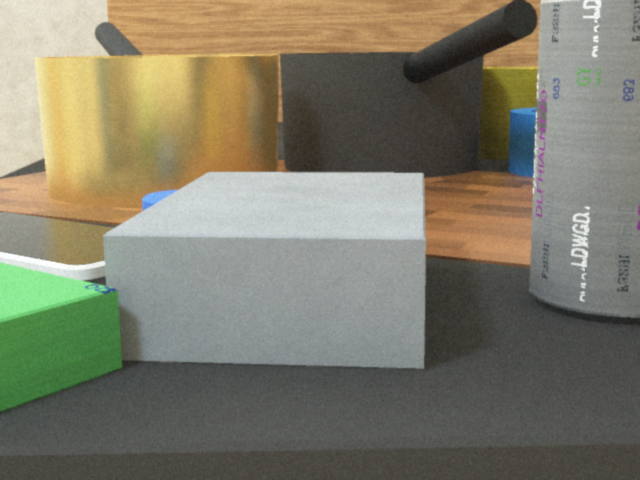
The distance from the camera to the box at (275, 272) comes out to 29.0 centimetres.
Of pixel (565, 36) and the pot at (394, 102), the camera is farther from the pot at (394, 102).
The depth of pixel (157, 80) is 56.9 centimetres.
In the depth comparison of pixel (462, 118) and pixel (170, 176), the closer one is pixel (170, 176).
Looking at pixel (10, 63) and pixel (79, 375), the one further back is pixel (10, 63).
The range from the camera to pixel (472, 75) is 71.8 centimetres.
